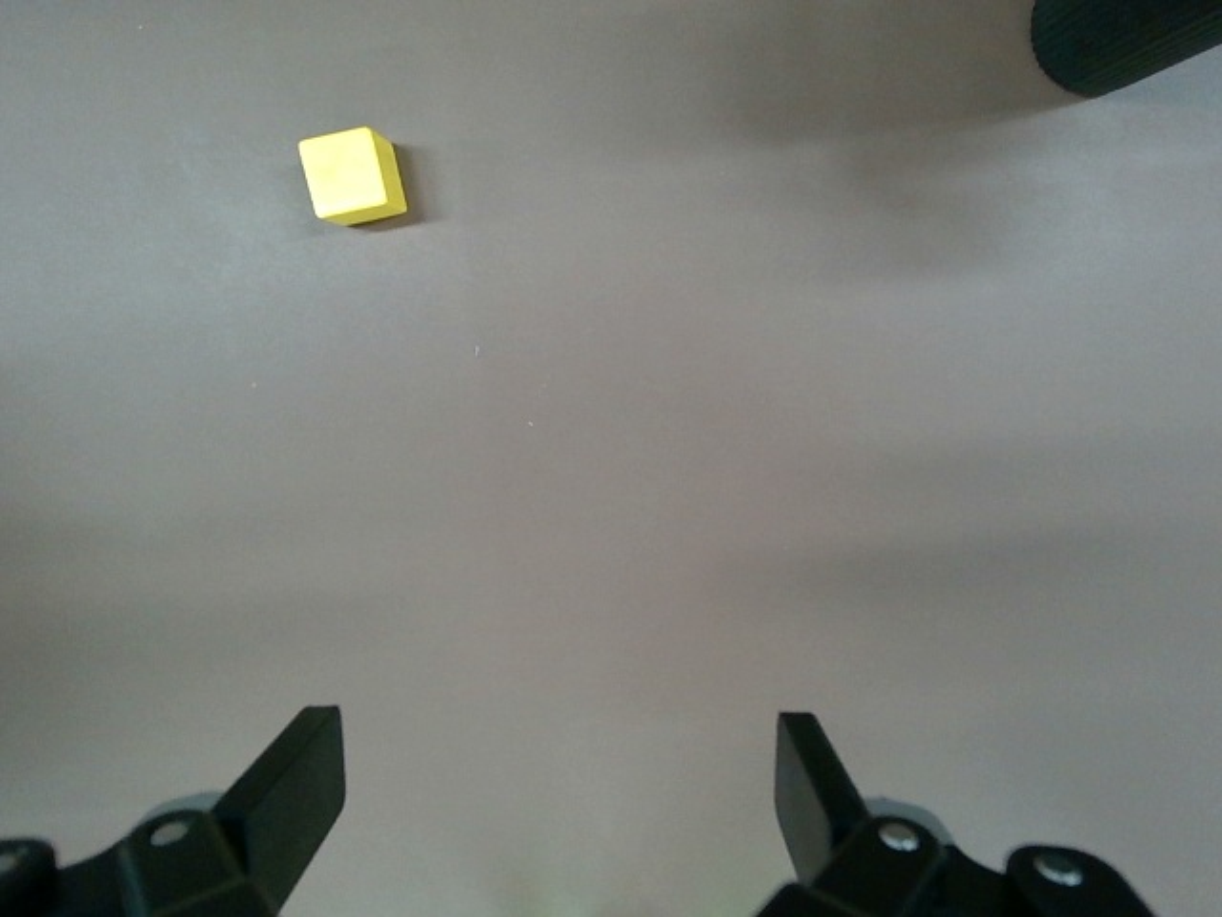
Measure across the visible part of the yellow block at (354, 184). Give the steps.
Actual size ≈ 5.8 cm
Edges: (342, 132), (364, 223)
Size in pixels = sqrt((364 - 342)^2 + (223 - 132)^2) = 94 px
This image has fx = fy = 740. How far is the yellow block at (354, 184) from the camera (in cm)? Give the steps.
Distance from the camera = focal length * actual size / size in pixels = 740 * 5.8 / 94 = 45.7 cm
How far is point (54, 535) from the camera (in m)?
0.584
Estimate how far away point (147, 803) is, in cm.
63.3
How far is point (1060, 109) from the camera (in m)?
0.512
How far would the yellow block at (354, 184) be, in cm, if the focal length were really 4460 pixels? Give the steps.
Distance from the camera = focal length * actual size / size in pixels = 4460 * 5.8 / 94 = 275.2 cm
